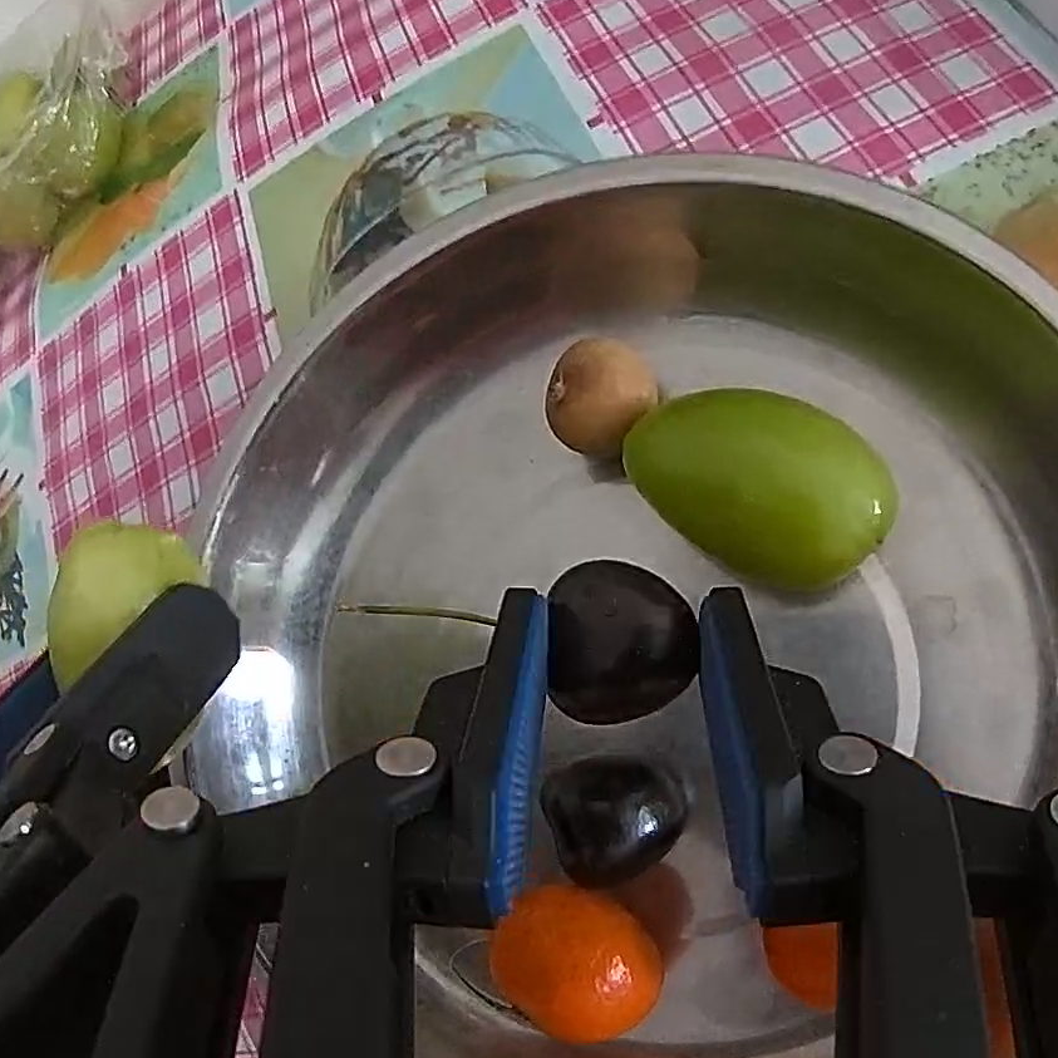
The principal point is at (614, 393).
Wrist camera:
(1) camera frame is x forward, y left, z up. where is the dark plum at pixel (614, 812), in centimetres?
Solution: [13.9, 0.0, -7.9]
